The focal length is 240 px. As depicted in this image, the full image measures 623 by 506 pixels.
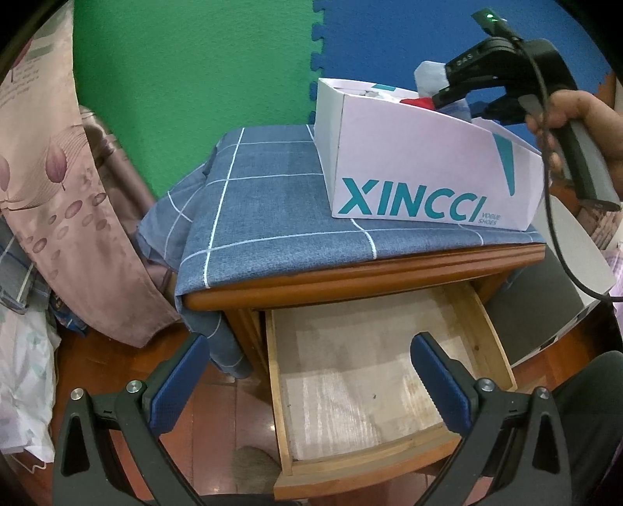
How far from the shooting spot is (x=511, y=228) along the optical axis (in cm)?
23.2

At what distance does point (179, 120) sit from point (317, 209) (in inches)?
18.61

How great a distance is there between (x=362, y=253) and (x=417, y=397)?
28.6cm

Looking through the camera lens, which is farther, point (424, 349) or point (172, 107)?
point (172, 107)

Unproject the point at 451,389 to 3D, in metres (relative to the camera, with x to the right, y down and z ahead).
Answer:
(0.050, 0.045, 0.067)

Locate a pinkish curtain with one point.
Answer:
[58, 195]

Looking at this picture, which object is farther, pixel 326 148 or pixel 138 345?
pixel 138 345

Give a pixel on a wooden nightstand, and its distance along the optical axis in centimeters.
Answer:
[351,276], 18.7 centimeters

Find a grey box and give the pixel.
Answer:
(565,296)

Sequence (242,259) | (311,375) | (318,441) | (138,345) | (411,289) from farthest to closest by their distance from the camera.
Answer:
(138,345) → (311,375) → (318,441) → (411,289) → (242,259)

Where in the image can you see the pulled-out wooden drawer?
[374,471]

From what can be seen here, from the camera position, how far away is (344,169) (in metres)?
0.185

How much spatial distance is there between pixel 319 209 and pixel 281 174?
3.33 inches

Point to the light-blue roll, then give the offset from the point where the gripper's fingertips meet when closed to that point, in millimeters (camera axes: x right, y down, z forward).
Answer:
[428, 78], offset (115, -214, 27)

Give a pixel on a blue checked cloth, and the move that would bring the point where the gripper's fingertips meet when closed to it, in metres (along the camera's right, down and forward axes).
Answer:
[273, 202], offset (-0.037, -0.097, 0.104)

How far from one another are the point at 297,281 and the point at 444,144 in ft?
0.555

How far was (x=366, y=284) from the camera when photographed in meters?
0.191

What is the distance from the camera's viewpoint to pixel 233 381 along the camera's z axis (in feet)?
1.815

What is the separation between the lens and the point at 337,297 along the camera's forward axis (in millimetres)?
195

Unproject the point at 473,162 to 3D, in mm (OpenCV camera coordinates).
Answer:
(152, -95, 170)

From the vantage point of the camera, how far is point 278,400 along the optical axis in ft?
0.814

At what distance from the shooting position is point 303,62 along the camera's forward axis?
1.241 feet

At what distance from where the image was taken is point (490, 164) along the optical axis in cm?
16.9
